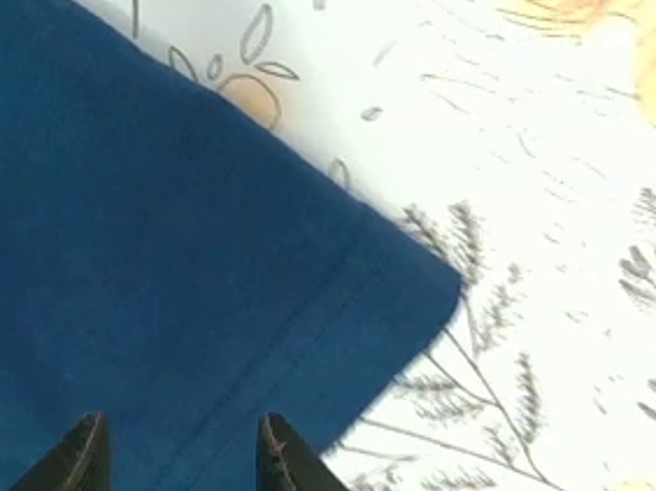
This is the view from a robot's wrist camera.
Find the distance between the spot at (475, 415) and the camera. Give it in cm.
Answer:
Maybe 21.1 cm.
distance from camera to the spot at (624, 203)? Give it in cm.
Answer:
It's about 19.7 cm away.
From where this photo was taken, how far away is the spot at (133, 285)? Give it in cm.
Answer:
17.6 cm or so.
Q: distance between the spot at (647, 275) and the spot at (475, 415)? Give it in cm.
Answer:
My estimate is 4.7 cm.
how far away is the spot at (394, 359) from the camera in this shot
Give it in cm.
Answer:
19.5 cm, roughly.
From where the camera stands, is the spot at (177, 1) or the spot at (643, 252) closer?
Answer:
The spot at (177, 1).
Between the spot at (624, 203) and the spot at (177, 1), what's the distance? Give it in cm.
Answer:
Close to 9.9 cm.
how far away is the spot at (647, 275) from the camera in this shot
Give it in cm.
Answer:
Its depth is about 20.6 cm.
